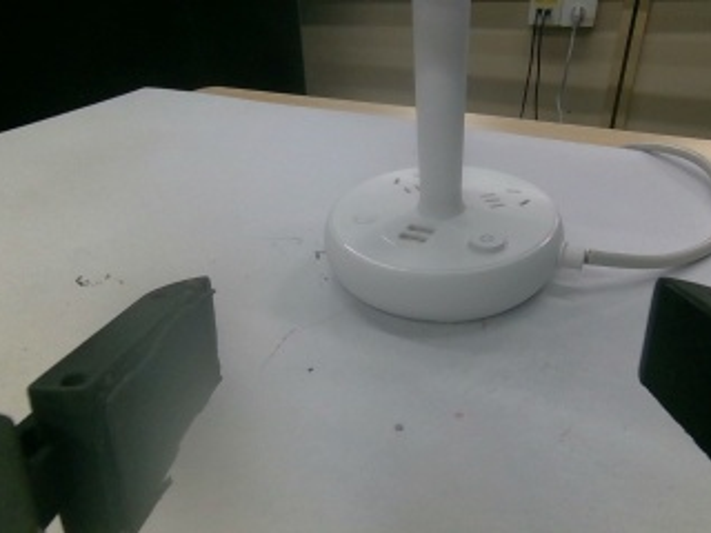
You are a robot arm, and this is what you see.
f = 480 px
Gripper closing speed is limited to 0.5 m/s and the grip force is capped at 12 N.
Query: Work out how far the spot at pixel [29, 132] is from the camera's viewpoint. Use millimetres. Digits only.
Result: 525
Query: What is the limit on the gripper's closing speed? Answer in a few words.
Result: 0.5 m/s
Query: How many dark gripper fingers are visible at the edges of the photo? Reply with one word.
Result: Two
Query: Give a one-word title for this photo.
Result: Workspace
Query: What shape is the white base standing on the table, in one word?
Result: Round
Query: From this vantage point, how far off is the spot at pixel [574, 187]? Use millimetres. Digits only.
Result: 308
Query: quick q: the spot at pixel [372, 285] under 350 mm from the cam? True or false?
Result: true
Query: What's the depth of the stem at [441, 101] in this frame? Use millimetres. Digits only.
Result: 200
